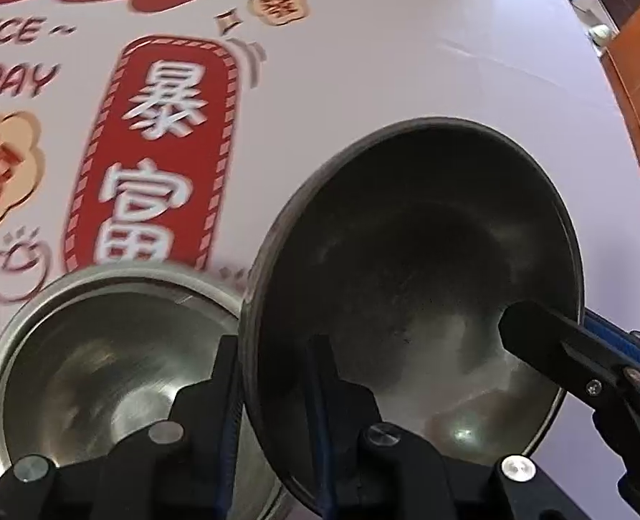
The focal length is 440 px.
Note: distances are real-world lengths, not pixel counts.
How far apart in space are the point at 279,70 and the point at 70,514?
315 millimetres

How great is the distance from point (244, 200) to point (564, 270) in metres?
0.19

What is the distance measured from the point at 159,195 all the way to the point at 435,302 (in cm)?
18.5

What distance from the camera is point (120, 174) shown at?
25.5cm

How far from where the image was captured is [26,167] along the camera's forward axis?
239 millimetres

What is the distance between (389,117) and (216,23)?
15.9cm

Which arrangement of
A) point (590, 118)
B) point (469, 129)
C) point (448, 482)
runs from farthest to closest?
point (590, 118) → point (469, 129) → point (448, 482)

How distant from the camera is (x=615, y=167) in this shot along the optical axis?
15.03 inches

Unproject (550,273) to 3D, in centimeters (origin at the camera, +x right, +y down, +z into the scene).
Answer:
(7.8, 0.5, 13.3)

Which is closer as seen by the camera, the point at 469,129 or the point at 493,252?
the point at 469,129

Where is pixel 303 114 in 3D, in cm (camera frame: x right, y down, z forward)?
(-1.0, -10.3, 30.2)

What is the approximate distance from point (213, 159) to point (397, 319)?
0.18 meters

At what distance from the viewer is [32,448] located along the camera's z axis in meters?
0.15

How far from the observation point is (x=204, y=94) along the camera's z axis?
0.947 feet

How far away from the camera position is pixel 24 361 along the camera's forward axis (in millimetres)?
154

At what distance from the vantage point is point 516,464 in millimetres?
71

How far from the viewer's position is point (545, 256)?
0.436 ft

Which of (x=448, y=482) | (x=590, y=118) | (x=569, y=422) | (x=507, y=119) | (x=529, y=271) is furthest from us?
(x=590, y=118)

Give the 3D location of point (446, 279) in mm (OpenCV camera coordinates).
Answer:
(43, 7, 146)

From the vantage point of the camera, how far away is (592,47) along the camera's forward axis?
460 mm

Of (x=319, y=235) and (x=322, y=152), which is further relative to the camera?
(x=322, y=152)

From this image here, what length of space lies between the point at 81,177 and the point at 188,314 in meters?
0.14

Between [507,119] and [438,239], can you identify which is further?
[507,119]
